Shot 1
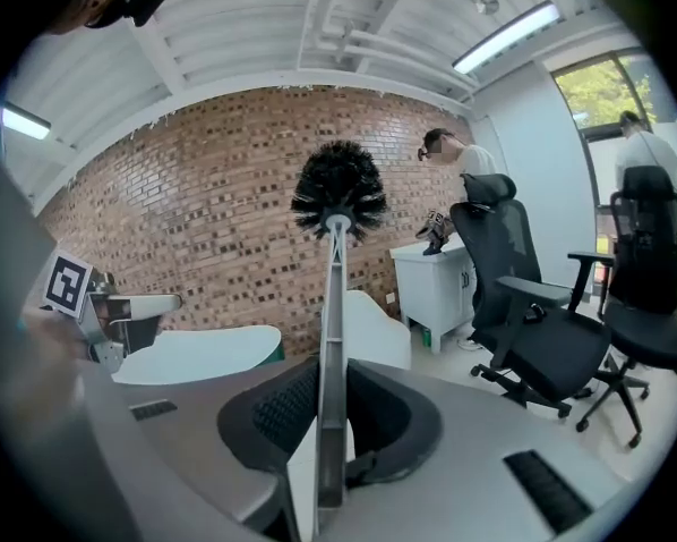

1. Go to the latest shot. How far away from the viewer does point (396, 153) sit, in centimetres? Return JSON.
{"estimate_cm": 137.9}
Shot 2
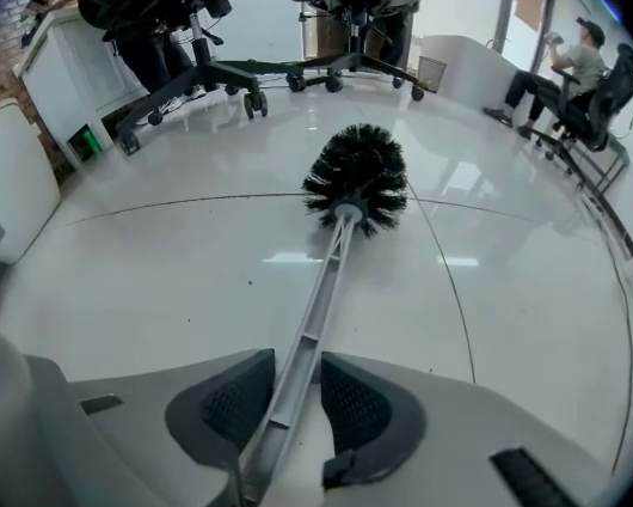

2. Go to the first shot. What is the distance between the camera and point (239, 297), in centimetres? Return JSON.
{"estimate_cm": 119.1}
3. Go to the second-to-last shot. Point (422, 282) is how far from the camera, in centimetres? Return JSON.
{"estimate_cm": 120.0}
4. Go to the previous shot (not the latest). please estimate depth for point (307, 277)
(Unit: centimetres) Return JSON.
{"estimate_cm": 131.5}
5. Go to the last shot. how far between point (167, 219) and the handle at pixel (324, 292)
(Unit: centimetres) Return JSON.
{"estimate_cm": 18.2}
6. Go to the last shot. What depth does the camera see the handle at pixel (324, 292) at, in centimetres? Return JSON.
{"estimate_cm": 11.9}
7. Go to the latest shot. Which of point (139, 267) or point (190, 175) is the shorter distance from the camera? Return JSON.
{"estimate": "point (139, 267)"}
